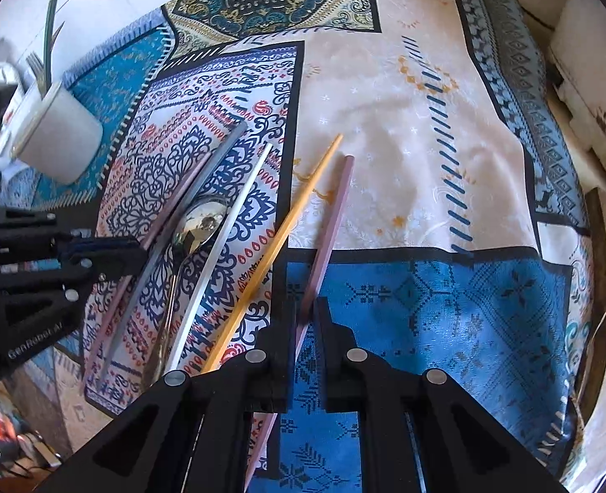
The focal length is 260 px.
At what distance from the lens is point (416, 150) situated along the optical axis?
139mm

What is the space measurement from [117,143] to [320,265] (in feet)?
0.747

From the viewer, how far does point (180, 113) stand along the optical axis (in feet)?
0.593

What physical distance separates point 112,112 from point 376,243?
1.029 feet

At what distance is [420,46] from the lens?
166 mm

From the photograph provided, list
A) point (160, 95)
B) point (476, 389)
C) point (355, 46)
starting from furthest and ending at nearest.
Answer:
point (160, 95) → point (355, 46) → point (476, 389)

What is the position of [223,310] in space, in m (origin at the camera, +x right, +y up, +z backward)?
(-0.043, -0.035, -0.133)

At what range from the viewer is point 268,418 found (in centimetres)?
11.5

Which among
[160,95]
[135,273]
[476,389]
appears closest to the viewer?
[476,389]

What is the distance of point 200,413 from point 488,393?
14.3 cm

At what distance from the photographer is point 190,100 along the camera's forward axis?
0.184 m

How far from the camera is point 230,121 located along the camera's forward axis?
0.552 feet

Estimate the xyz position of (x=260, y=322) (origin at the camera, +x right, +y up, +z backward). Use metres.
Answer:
(-0.022, -0.040, -0.129)

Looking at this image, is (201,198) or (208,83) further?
(208,83)

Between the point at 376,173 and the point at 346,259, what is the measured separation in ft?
0.172

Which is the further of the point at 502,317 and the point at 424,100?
the point at 424,100

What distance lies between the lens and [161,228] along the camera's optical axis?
152 millimetres

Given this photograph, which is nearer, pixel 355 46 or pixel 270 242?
pixel 270 242

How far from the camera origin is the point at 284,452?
0.360 ft

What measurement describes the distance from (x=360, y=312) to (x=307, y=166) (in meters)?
0.086

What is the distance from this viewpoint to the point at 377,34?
0.176 meters

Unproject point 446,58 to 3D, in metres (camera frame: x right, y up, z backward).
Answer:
(0.132, 0.170, -0.159)

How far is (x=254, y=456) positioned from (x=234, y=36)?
1.211ft
